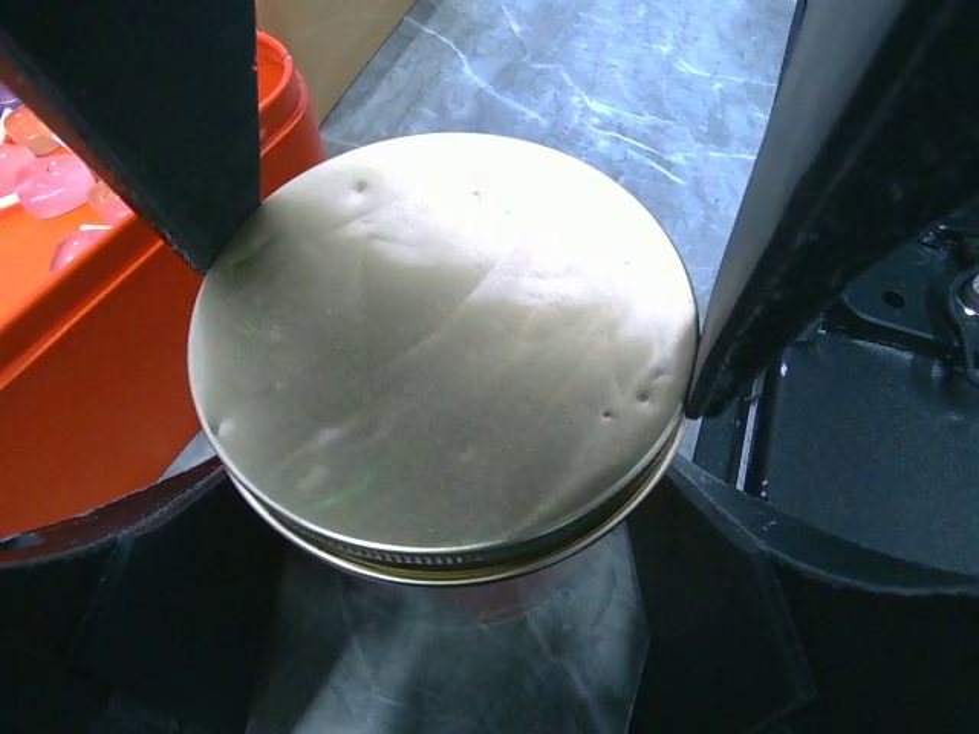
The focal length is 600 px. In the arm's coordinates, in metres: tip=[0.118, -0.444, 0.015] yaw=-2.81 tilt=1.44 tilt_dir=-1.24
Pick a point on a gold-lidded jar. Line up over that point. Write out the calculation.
Gold-lidded jar: pixel (444, 332)
Going straight down, the gripper lands at: (463, 442)
Gap right in the image ≈ -0.002 m
Gap up in the image ≈ -0.011 m, ignoring height (the point only appears above the landing spot because of the viewpoint)
Image right, in the arm's axes = (cos(yaw), sin(yaw)) = (cos(-2.81), sin(-2.81)) = (-0.946, -0.326)
Image up, in the arm's axes = (-sin(yaw), cos(yaw)) = (0.326, -0.946)
Move = gap right × image right + gap up × image up = -0.002 × (-0.946, -0.326) + (-0.011) × (0.326, -0.946) = (-0.002, 0.011) m
Target = tip + move = (0.118, -0.444) + (-0.002, 0.011) = (0.116, -0.433) m
Length of the move = √((-0.002)² + 0.011²) = 0.011 m
Lined up already (within 0.02 m)? 0.011 < 0.02, so yes
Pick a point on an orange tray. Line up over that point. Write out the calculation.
Orange tray: pixel (97, 412)
Going straight down, the gripper lands at: (463, 442)
Gap right in the image ≈ -0.076 m
Gap up in the image ≈ -0.008 m, ignoring height (the point only appears above the landing spot because of the viewpoint)
Image right, in the arm's axes = (cos(yaw), sin(yaw)) = (cos(-2.81), sin(-2.81)) = (-0.946, -0.326)
Image up, in the arm's axes = (-sin(yaw), cos(yaw)) = (0.326, -0.946)
Move = gap right × image right + gap up × image up = -0.076 × (-0.946, -0.326) + (-0.008) × (0.326, -0.946) = (0.069, 0.032) m
Target = tip + move = (0.118, -0.444) + (0.069, 0.032) = (0.187, -0.412) m
Length of the move = √(0.069² + 0.032²) = 0.076 m
Lined up already (within 0.02 m)? 0.076 ≥ 0.02, so no
